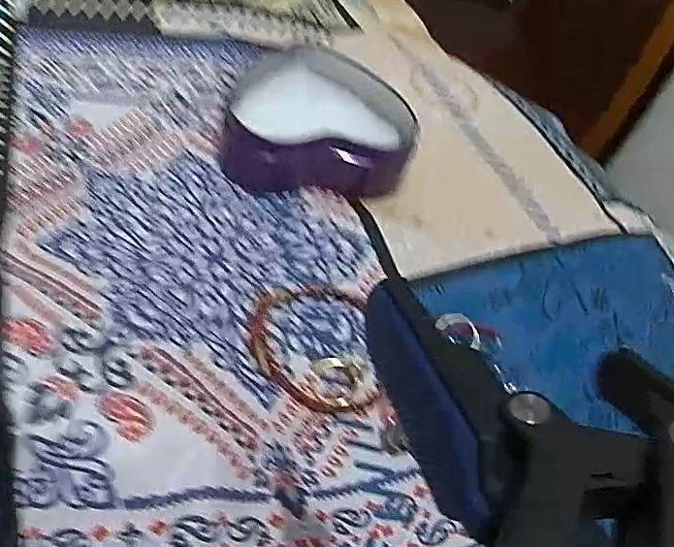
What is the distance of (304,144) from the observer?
0.894ft

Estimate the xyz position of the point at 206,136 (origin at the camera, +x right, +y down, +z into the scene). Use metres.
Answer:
(-0.068, -0.072, 0.301)

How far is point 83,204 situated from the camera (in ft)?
0.78

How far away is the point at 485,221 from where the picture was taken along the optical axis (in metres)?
0.31

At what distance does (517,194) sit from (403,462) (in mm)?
179

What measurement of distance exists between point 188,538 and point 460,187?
0.23 m

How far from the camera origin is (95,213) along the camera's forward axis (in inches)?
9.38

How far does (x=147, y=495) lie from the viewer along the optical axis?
0.527 feet

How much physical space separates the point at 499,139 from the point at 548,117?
0.354ft

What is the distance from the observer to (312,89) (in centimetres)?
32.1

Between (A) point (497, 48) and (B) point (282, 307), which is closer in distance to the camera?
(B) point (282, 307)

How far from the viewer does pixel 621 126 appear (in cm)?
123.4

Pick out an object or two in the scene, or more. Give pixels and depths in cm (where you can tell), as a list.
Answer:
- heart-shaped purple box (318,138): 27.4 cm
- red bangle (305,350)

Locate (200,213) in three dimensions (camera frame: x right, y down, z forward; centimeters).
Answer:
(-6.1, -2.7, 26.3)

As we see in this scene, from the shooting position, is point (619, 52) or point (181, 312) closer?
point (181, 312)

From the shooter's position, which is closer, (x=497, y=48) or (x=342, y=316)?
(x=342, y=316)

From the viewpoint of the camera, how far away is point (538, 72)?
2.06m
